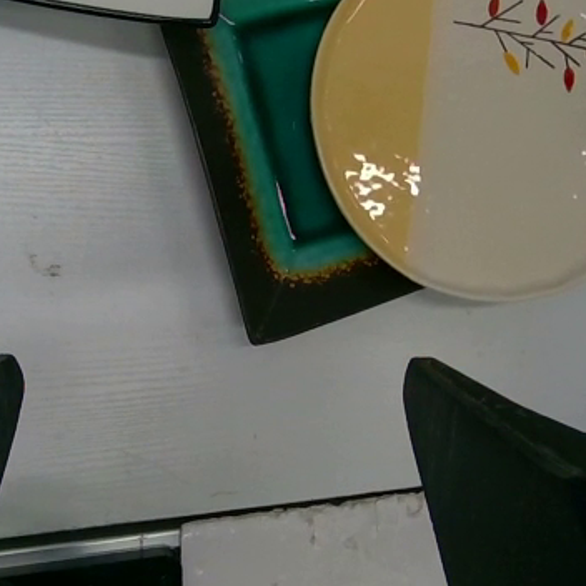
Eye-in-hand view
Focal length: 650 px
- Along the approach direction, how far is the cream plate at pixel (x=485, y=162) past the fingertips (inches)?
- 7.9in from the fingertips.
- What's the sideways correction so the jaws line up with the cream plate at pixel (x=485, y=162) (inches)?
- Just about 5.5in to the right.
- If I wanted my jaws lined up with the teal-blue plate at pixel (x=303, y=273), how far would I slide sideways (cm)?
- Should be 4.0cm to the right.
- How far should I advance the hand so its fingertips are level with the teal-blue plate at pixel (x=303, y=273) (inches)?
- 5.7in from the fingertips.
